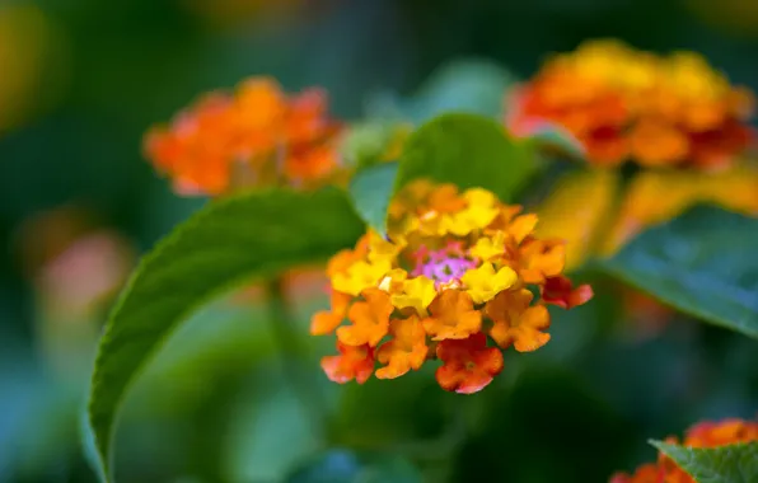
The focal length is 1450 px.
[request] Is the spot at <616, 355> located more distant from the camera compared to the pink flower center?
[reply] Yep.
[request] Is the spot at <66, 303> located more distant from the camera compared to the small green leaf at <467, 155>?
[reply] Yep.
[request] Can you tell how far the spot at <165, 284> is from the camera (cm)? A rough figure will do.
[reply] 19 centimeters.
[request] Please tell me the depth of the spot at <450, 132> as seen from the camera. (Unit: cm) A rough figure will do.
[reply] 19 centimeters.
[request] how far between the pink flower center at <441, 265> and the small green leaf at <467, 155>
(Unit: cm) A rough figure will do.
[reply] 3 centimeters.
